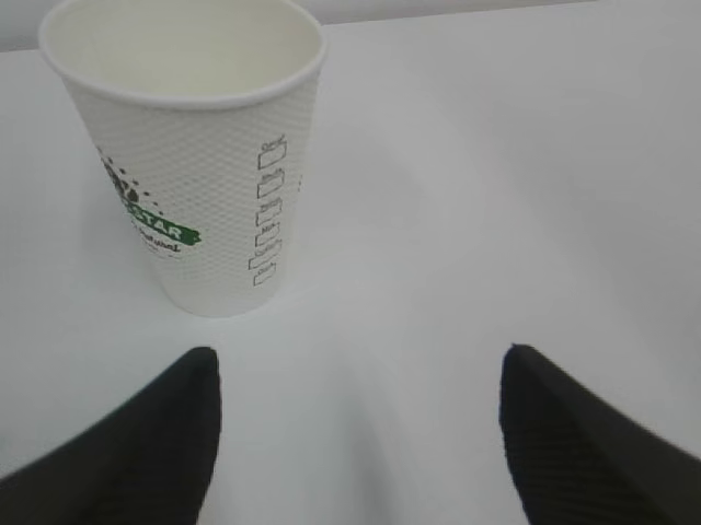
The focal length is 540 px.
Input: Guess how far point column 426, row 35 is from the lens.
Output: About 17.7 in.
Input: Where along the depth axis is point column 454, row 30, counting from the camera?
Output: About 18.1 in.
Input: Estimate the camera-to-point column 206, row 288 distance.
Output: About 8.8 in.
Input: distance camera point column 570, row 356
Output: About 9.4 in.
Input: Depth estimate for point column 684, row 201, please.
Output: About 12.5 in.
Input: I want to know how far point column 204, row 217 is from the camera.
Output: About 7.4 in.
